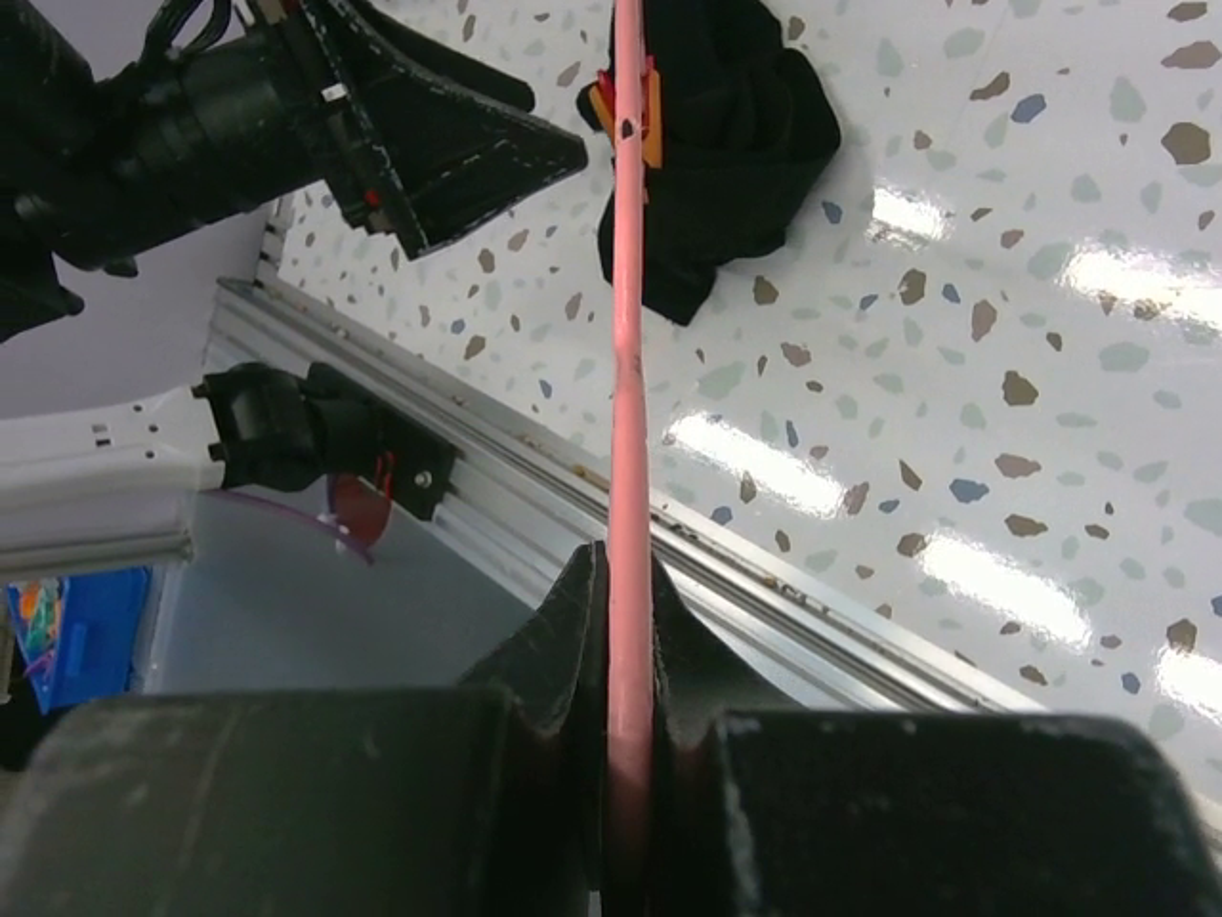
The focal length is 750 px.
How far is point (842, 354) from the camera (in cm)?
43.0
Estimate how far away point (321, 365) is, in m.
0.690
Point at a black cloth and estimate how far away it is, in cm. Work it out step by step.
Location: (749, 119)
Opposite edges: (663, 162), (829, 162)
Apparent size = 829 - 663 = 166 px
Real size ~ 9.3 cm
Depth = focal length * real size / apparent size = 750 * 9.3 / 166 = 42.0 cm
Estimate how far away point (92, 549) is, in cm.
77.7
